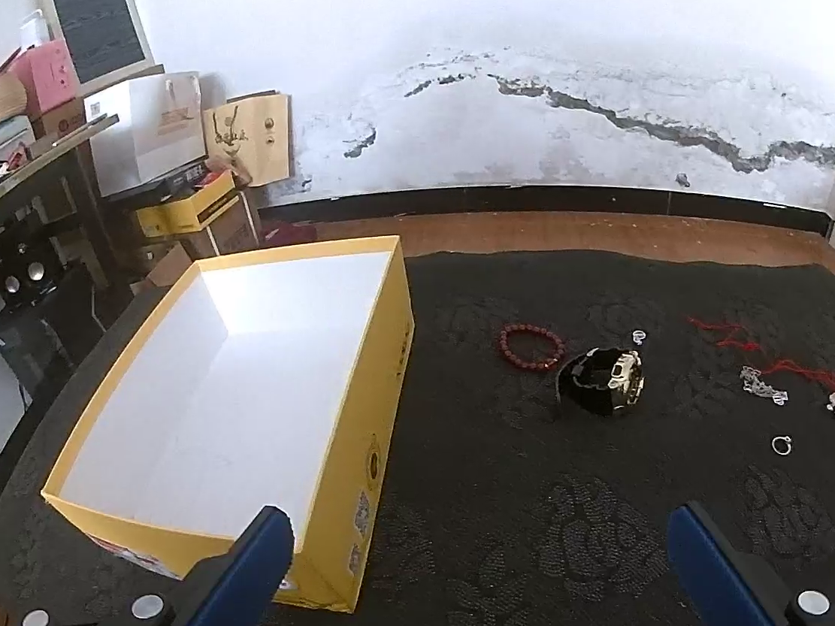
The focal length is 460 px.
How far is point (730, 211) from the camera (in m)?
1.573
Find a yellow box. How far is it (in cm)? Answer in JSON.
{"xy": [192, 213], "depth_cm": 112.3}
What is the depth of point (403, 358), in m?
0.429
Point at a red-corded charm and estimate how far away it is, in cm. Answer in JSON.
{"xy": [513, 328], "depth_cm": 46.7}
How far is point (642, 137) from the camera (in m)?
1.438
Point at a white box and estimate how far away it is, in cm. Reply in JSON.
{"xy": [155, 137], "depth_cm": 101.4}
